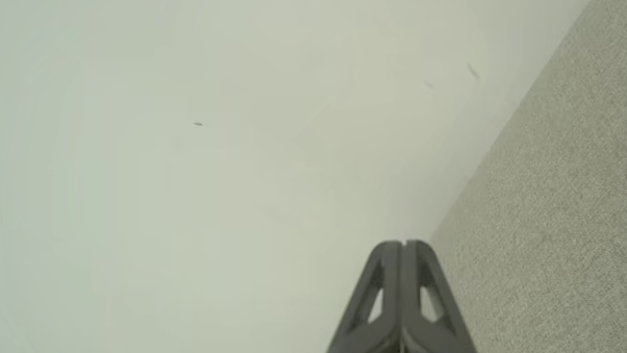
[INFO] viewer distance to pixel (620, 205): 21.1 centimeters
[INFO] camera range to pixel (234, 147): 59.7 centimeters
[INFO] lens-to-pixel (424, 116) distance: 53.8 centimeters
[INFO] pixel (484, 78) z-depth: 50.4 centimeters
